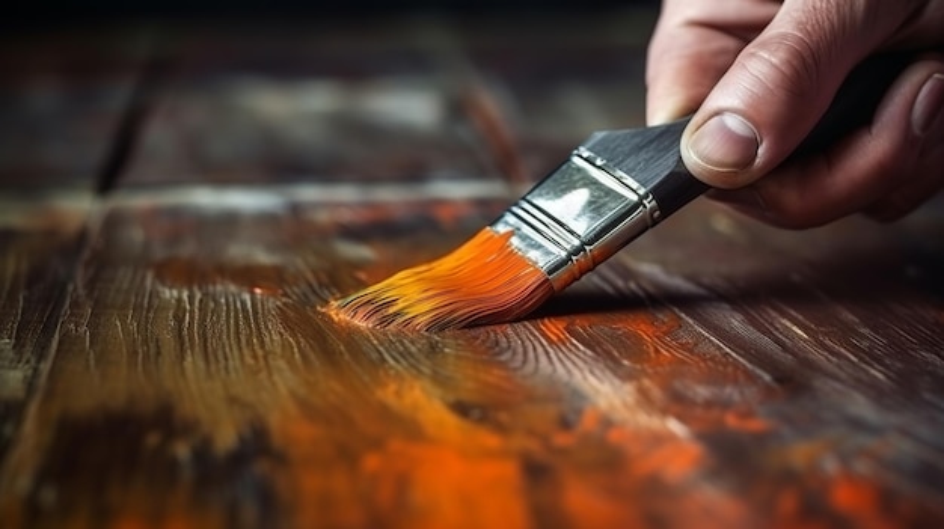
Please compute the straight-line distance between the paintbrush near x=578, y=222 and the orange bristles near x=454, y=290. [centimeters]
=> That's roughly 3.3 cm.
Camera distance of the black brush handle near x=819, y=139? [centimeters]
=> 48.1 cm, roughly.
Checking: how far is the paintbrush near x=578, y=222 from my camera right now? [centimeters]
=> I'd say 45.3 cm.
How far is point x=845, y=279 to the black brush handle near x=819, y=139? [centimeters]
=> Looks like 4.4 cm.
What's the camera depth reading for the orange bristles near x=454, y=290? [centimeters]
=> 45.6 cm.
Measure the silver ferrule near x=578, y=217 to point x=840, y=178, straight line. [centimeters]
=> Somewhere around 7.2 cm.
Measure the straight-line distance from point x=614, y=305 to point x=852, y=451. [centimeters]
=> I'd say 9.7 cm.
